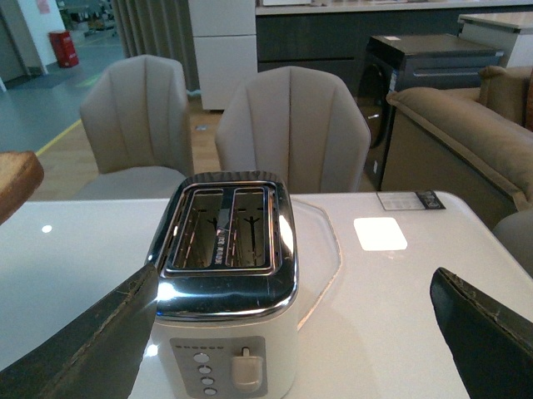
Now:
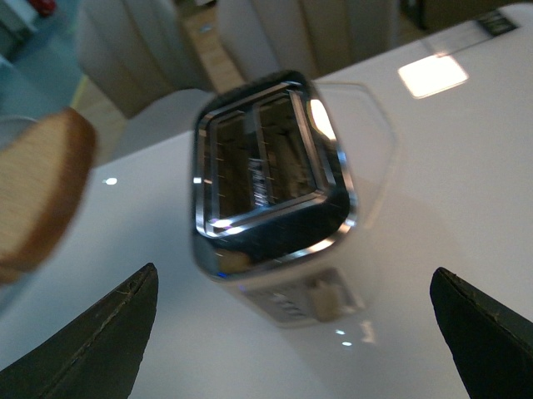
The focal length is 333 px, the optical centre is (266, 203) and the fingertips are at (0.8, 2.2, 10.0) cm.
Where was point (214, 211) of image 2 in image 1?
[170, 259]
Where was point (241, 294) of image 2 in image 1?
[169, 341]
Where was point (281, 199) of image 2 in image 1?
[234, 265]
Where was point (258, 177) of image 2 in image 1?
[221, 242]
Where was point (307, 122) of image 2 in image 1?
[272, 215]
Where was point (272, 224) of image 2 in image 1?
[221, 281]
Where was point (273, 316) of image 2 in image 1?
[186, 384]
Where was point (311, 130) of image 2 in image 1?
[274, 222]
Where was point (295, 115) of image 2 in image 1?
[263, 208]
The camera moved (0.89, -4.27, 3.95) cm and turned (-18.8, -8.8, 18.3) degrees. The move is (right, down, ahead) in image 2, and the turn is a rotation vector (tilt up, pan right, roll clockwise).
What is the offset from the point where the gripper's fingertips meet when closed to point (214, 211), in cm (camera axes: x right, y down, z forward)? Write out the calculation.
Match in image 1: (170, 259)
Lens distortion: small
Corrected for the turn = (170, 259) rotated by (18.8, 8.8, -18.3) degrees = (228, 169)
Disparity in y = 169 - 211 = -42 px
Pixels from centre = 169 - 203 = -34 px
Depth = (focal length * move down - pixels from centre * move ahead) / disparity = (333 * (-4.27) - (-34) * 3.95) / (-42) = (-1421.91 - (-134.3)) / (-42) = -1287.61 / (-42) = 30.7 cm
Right of the camera = (x - centre x) * depth / focal length = (214 - 266) * 30.7 / 333 = -4.8 cm
Down from the camera = (y - centre y) * depth / focal length = (211 - 203) * 30.7 / 333 = 0.7 cm
From the fingertips = (right, down, depth) - fingertips = (-4.8, 0.7, 30.7) - (0.8, 2.2, 10.0) = (-5.6, -1.5, 20.7) cm
Would closing now pinch that exact spot? no
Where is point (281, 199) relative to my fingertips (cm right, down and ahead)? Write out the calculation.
Match in image 1: (234, 265)
Lens distortion: small
Corrected for the turn = (234, 265) rotated by (18.8, 8.8, -18.3) degrees = (288, 155)
Disparity in y = 155 - 199 = -44 px
Pixels from centre = 155 - 203 = -48 px
Depth = (focal length * move down - pixels from centre * move ahead) / disparity = (333 * (-4.27) - (-48) * 3.95) / (-44) = (-1421.91 - (-189.6)) / (-44) = -1232.31 / (-44) = 28.0 cm
Right of the camera = (x - centre x) * depth / focal length = (281 - 266) * 28.0 / 333 = 1.3 cm
Down from the camera = (y - centre y) * depth / focal length = (199 - 203) * 28.0 / 333 = -0.3 cm
From the fingertips = (right, down, depth) - fingertips = (1.3, -0.3, 28.0) - (0.8, 2.2, 10.0) = (0.5, -2.5, 18.0) cm
Would closing now pinch that exact spot? no
